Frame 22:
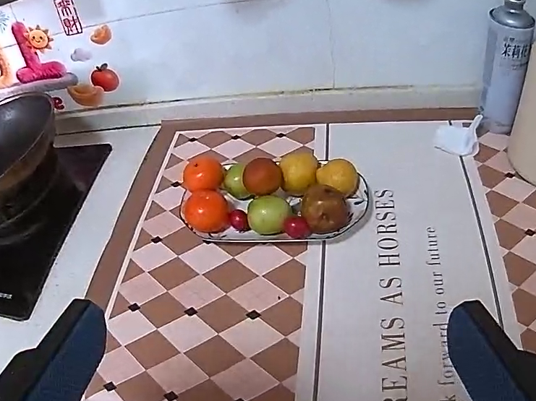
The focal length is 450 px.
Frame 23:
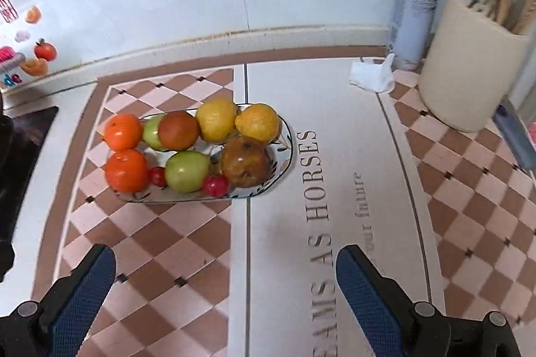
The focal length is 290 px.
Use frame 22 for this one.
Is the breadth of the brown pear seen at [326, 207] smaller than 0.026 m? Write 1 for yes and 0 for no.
0
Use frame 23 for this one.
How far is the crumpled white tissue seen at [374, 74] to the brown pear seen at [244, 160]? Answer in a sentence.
The Euclidean distance from the crumpled white tissue seen at [374, 74] to the brown pear seen at [244, 160] measures 0.306 m.
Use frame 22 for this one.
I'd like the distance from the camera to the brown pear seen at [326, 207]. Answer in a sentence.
The brown pear seen at [326, 207] appears at a camera distance of 0.576 m.
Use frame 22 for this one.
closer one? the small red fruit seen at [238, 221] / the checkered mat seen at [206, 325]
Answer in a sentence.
The nearer to the camera, of the small red fruit seen at [238, 221] and the checkered mat seen at [206, 325], is the checkered mat.
